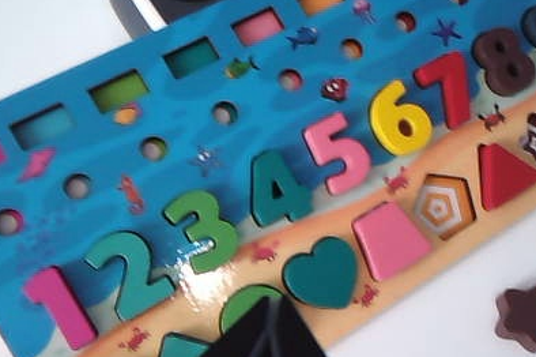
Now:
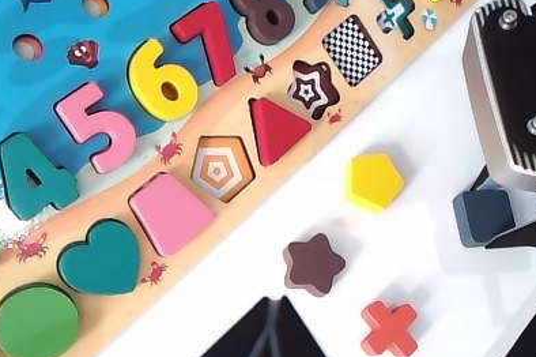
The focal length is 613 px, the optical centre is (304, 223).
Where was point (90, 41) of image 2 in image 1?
[342, 79]
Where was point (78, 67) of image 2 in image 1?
[328, 100]
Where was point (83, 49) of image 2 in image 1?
[335, 86]
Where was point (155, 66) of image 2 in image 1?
[396, 104]
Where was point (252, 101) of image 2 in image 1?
[481, 147]
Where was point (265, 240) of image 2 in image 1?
[479, 284]
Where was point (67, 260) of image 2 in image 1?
[291, 269]
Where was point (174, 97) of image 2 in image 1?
[409, 134]
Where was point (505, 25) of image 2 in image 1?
out of view
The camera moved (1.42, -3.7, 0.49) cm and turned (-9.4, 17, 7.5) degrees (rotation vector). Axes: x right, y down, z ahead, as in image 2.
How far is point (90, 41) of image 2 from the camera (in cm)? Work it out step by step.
Same point in image 1: (342, 79)
Lens distortion: small
Corrected for the turn = (342, 79) rotated by (9.4, -17, -7.5) degrees = (126, -31)
Disparity in y = -31 - 41 = -72 px
Pixels from centre = -31 - 223 = -254 px
Depth = (focal length * move down - pixels from centre * move ahead) / disparity = (613 * (-3.7) - (-254) * 0.49) / (-72) = (-2268.1 - (-124.46)) / (-72) = -2143.64 / (-72) = 29.8 cm
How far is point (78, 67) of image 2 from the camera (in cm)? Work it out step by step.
Same point in image 1: (328, 100)
Lens distortion: small
Corrected for the turn = (328, 100) rotated by (9.4, -17, -7.5) degrees = (114, -6)
Disparity in y = -6 - 67 = -73 px
Pixels from centre = -6 - 223 = -229 px
Depth = (focal length * move down - pixels from centre * move ahead) / disparity = (613 * (-3.7) - (-229) * 0.49) / (-73) = (-2268.1 - (-112.21)) / (-73) = -2155.89 / (-73) = 29.5 cm
